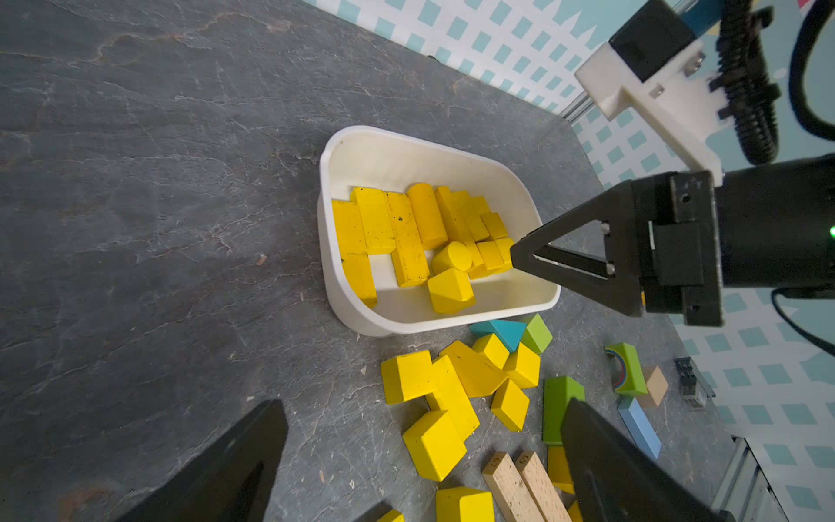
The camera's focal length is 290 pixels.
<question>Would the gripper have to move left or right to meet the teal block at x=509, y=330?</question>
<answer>right</answer>
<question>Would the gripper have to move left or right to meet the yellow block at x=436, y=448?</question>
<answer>right</answer>
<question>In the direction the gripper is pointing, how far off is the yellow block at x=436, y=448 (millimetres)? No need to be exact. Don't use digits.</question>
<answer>sixty-two millimetres</answer>
